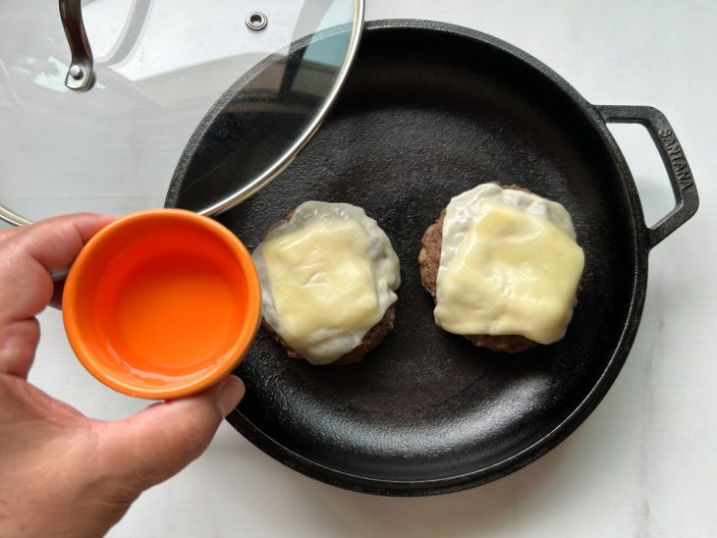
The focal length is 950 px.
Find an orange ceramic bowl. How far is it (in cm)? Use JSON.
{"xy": [161, 303], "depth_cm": 45.4}
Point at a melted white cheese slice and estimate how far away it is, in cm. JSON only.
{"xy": [327, 278], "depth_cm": 53.7}
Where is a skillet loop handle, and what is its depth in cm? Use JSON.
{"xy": [668, 160], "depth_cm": 54.2}
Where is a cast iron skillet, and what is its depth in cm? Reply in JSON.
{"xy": [403, 182], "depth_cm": 57.8}
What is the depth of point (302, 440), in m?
0.56
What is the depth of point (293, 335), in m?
0.54
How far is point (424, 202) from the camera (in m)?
0.58
